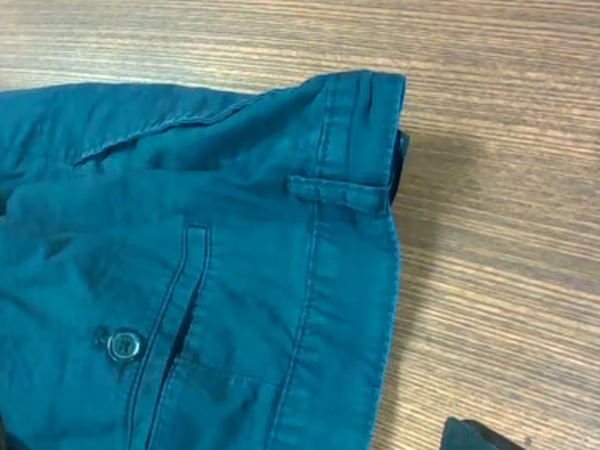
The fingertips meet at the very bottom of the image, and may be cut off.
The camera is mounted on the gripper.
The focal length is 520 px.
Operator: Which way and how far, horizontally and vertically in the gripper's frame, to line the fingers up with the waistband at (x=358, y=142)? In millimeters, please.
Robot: Shift 50 mm right and 23 mm up.
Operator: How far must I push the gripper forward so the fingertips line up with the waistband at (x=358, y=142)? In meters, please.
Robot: 0.145 m along the approach axis.
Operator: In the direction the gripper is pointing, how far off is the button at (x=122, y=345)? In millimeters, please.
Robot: Around 136 mm to go.
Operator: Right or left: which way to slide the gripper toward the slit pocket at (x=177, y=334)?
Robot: Left, as far as I can tell.
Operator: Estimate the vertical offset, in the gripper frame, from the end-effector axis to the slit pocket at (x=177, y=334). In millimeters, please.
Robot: You'd move 66 mm down.
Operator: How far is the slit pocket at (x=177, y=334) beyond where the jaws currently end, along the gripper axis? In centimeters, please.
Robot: Approximately 13.5 cm.
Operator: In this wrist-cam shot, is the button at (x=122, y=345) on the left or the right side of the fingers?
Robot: Should be left.
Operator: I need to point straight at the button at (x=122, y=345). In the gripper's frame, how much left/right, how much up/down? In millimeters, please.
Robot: Move 56 mm left and 73 mm down.
